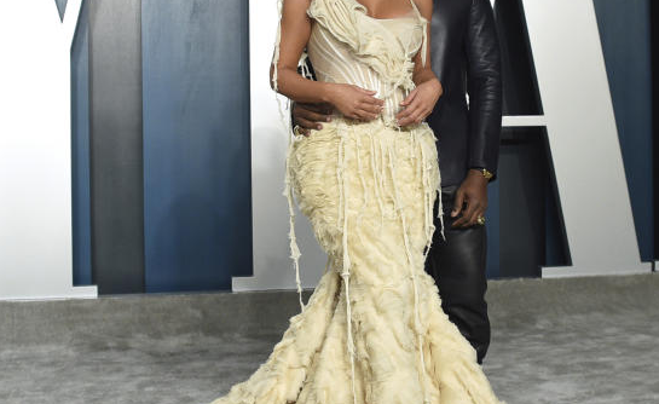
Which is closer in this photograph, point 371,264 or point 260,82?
point 371,264

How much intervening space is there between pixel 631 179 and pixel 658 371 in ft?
5.49

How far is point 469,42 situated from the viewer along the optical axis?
3.40 meters

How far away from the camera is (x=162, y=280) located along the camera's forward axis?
481 cm

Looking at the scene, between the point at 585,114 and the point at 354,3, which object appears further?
the point at 585,114

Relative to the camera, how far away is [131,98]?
15.8ft

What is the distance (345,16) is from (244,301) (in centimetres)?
245

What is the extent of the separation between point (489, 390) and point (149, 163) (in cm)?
260

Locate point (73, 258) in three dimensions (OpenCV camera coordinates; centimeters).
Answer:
(-113, 25, 477)

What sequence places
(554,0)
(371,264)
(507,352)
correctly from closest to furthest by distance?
(371,264), (507,352), (554,0)

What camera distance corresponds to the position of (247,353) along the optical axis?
4.27 m

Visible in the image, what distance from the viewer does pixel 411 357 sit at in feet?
7.84

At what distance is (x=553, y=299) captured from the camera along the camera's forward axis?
16.1ft

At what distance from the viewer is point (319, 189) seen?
2474 millimetres

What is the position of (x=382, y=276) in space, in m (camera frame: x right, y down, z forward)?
(0.12, 0.17, 2.43)

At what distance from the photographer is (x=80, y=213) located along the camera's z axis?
479cm

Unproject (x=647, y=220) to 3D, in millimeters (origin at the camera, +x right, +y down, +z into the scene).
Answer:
(1600, 95, 5183)

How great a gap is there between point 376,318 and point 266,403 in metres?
0.35

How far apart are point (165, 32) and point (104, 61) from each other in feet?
0.98

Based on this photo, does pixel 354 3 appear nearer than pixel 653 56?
Yes

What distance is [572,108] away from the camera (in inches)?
196

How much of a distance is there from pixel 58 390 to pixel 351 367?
5.41 ft

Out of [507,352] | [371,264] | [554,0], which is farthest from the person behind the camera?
[554,0]
